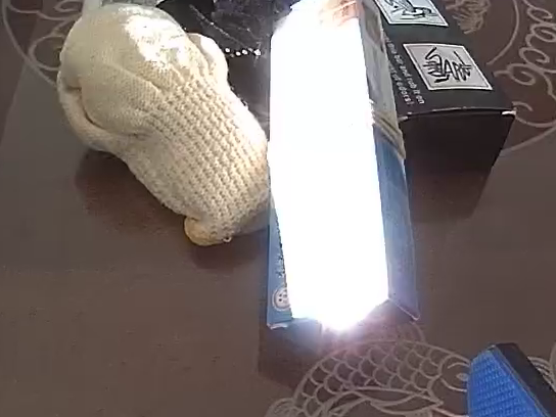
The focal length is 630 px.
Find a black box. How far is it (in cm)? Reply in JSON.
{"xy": [457, 117], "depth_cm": 22.3}
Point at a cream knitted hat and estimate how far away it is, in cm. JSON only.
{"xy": [144, 93], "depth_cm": 21.6}
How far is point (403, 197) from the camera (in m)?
0.184
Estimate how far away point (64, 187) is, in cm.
23.9
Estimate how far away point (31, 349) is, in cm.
19.1
